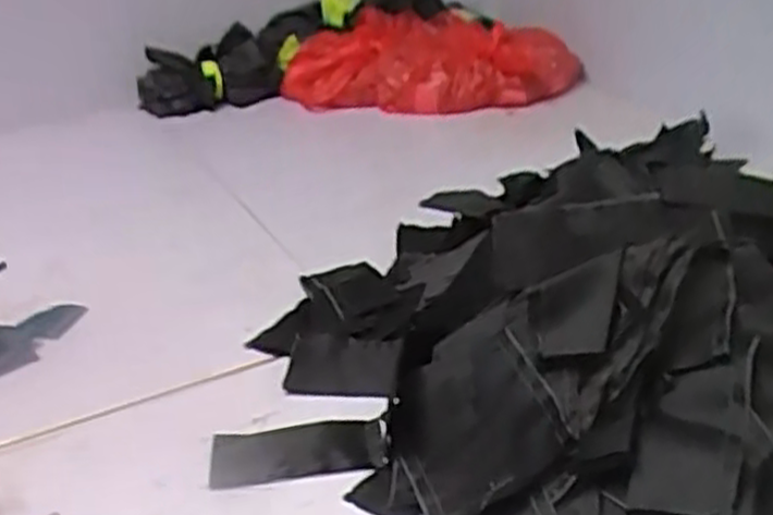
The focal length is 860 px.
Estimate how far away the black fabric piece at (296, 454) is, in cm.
58.6
